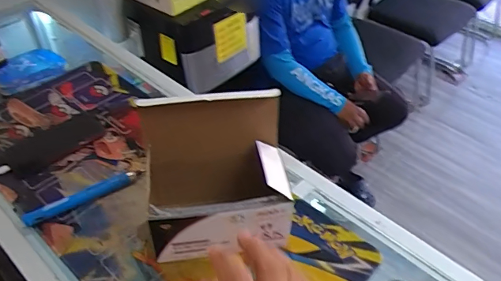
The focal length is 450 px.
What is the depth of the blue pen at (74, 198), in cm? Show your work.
Opposite edges: (23, 222), (137, 173)
True size across the view ≈ 18.6 cm
Apparent size = √((137 - 23)² + (222 - 173)²) = 124 px
Depth = focal length × true size / apparent size = 450 × 18.6 / 124 = 67.5 cm
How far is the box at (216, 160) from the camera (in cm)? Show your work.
Opposite edges: (134, 104), (278, 104)
True size across the view ≈ 18.0 cm
Apparent size = 278 - 134 = 144 px
Depth = focal length × true size / apparent size = 450 × 18.0 / 144 = 56.2 cm
